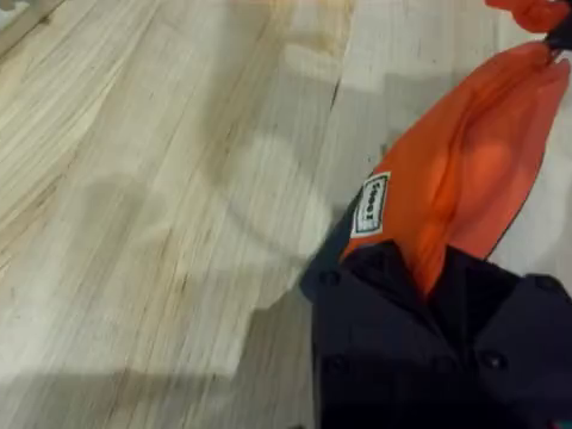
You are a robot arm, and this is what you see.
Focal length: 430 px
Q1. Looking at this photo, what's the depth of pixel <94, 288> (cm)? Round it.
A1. 22

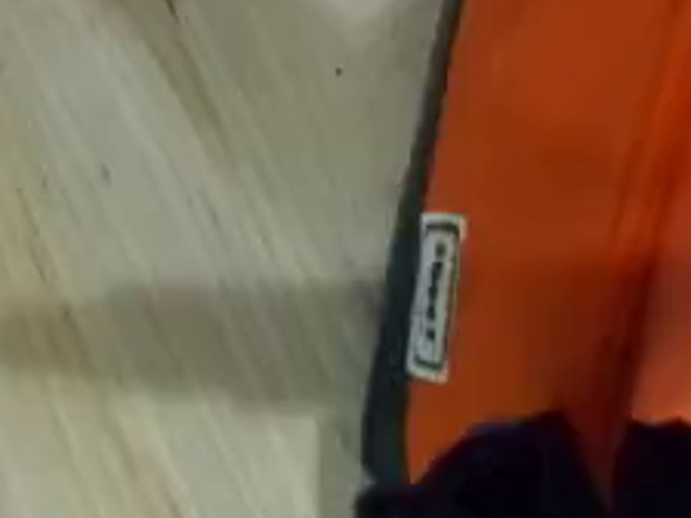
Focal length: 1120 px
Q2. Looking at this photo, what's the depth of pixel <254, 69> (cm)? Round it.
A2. 30

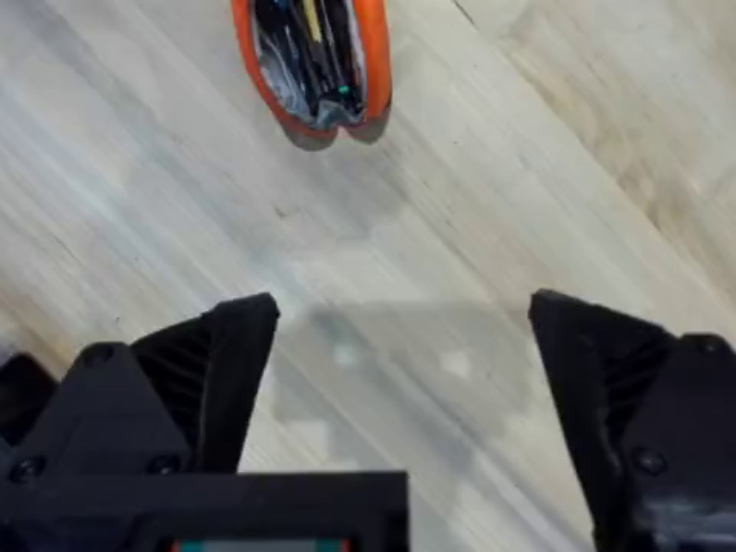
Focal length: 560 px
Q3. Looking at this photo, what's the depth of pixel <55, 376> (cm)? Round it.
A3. 41

